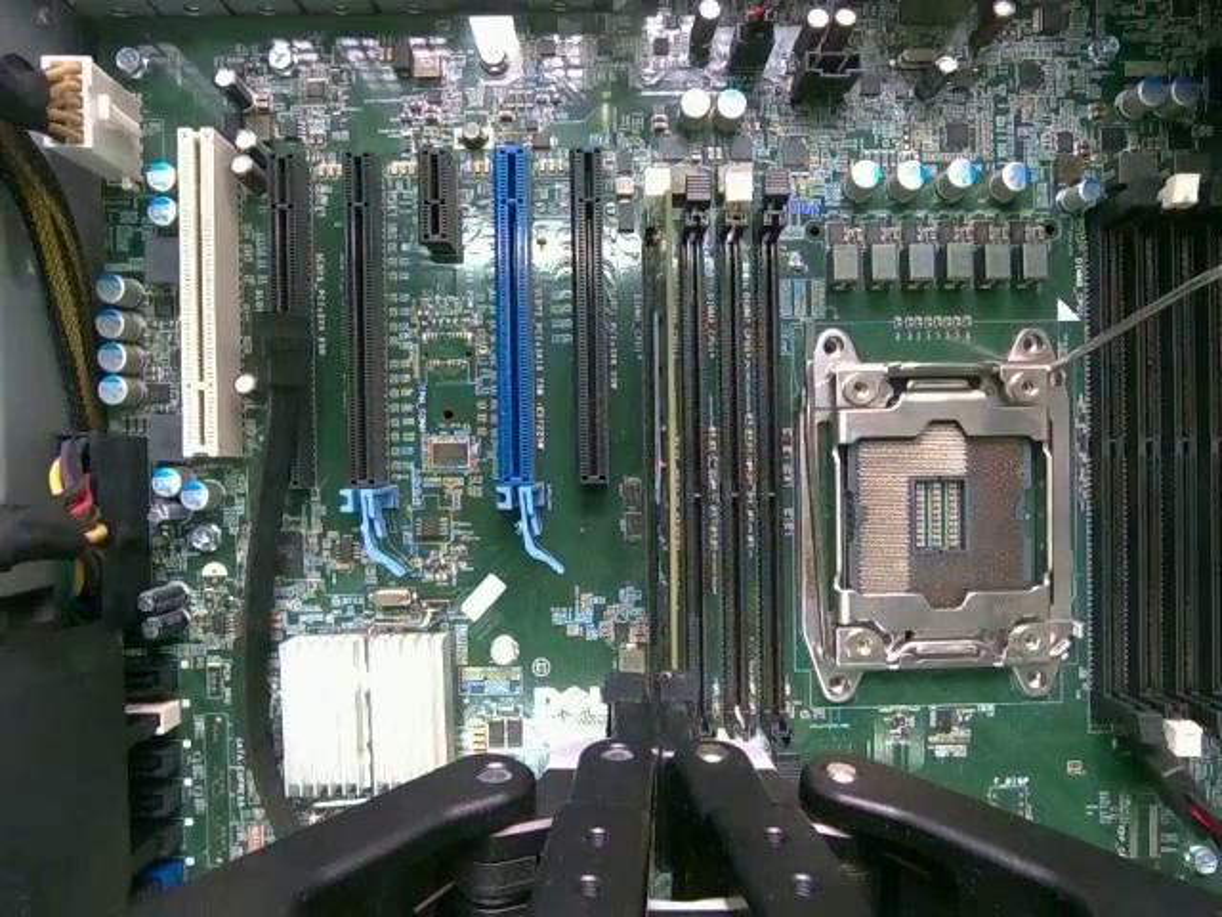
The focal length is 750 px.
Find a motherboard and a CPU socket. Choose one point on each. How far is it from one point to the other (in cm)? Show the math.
Motherboard: at (694, 304), depth: about 20.9 cm
CPU socket: at (936, 467), depth: about 20.8 cm
Difference in the image plane: about 8.1 cm
Depth difference = 20.9 - 20.8 = 0.1 cm
Straight-line distance = sqrt(difference in the image plane^2 + depth difference^2) = sqrt(8.1^2 + 0.1^2) = 8.1 cm
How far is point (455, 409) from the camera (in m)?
0.210
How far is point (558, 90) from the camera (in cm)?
21.0
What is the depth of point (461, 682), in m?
0.210
